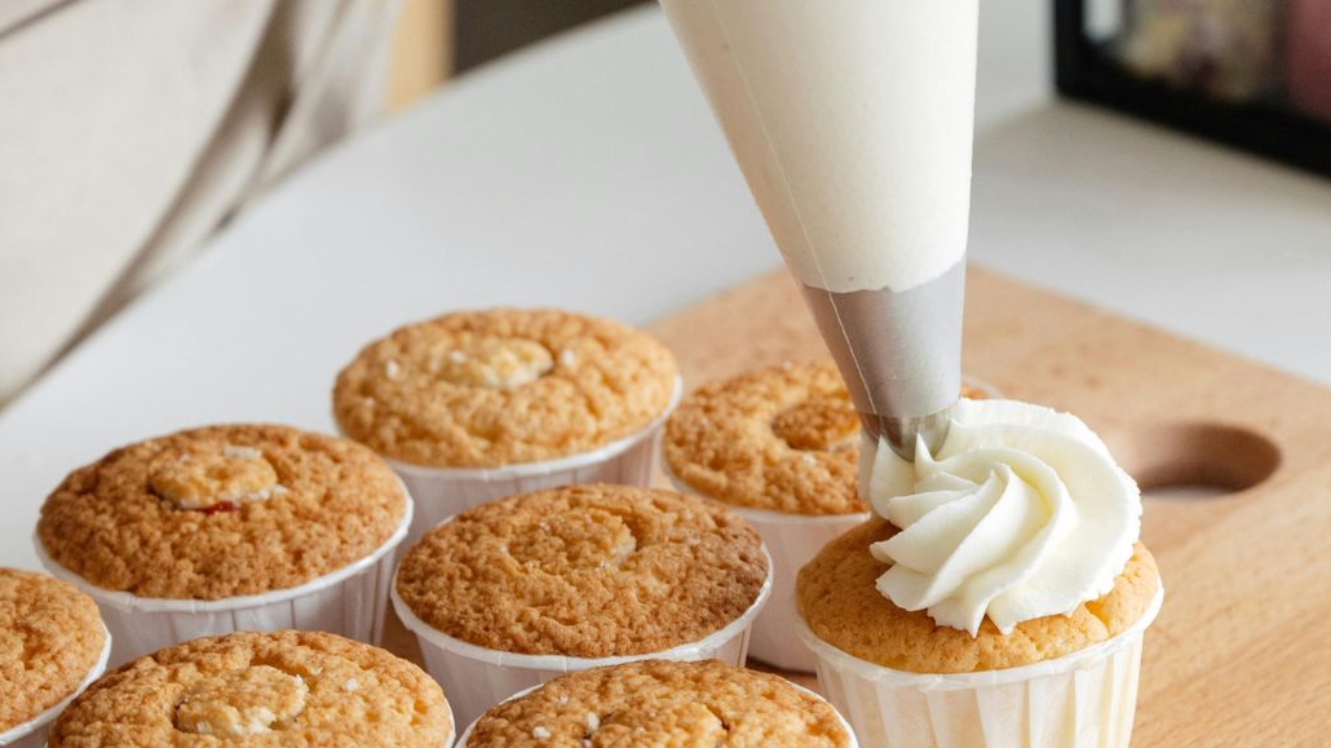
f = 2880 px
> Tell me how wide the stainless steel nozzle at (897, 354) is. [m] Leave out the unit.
0.029
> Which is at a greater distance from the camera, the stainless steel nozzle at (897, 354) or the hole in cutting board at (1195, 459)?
hole in cutting board
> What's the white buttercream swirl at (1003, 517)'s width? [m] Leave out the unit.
0.047
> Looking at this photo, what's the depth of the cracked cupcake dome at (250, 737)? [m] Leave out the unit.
0.488
